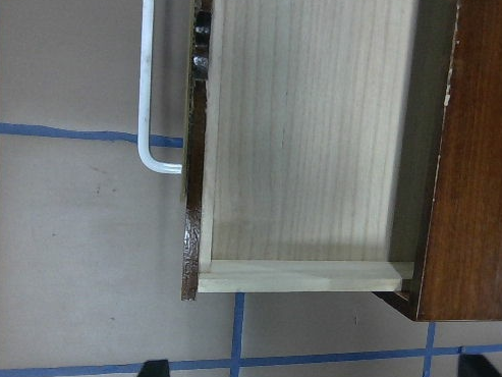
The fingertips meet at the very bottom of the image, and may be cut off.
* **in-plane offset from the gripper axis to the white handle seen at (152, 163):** 9.7 centimeters to the left / 6.2 centimeters up
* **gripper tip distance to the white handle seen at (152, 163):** 20.7 centimeters
